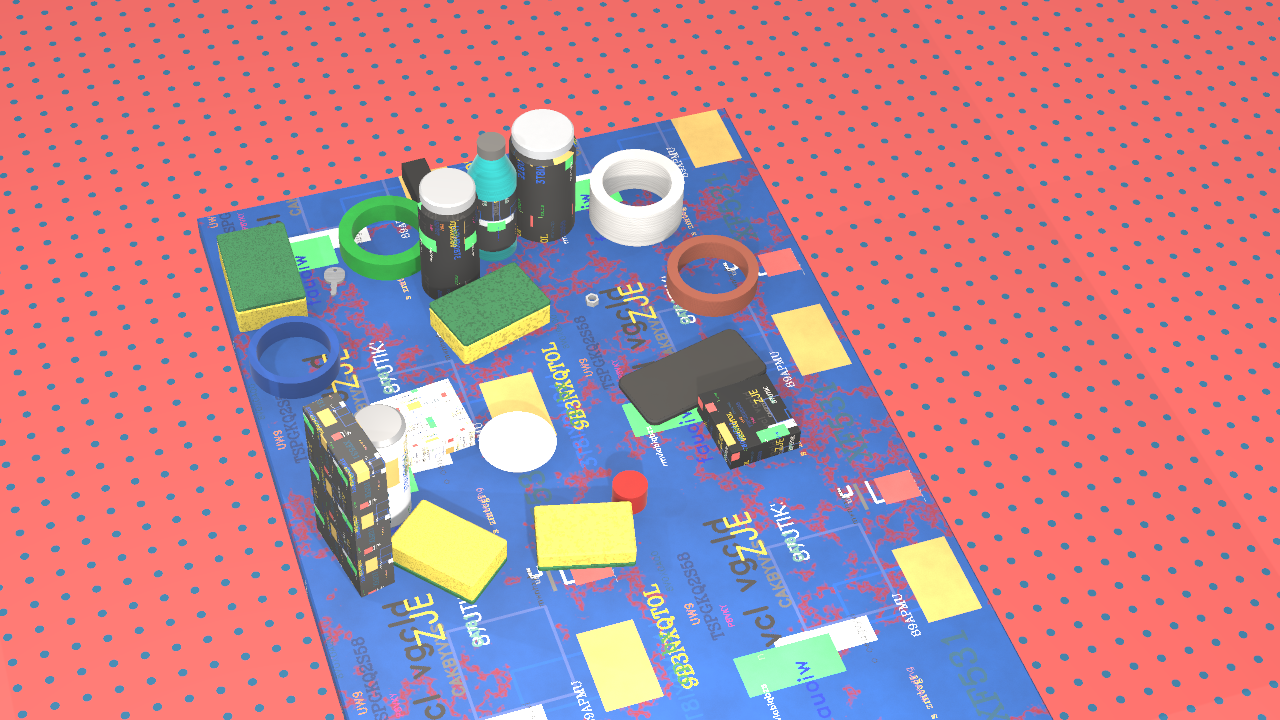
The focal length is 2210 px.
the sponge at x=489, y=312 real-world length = 0.4 ft.
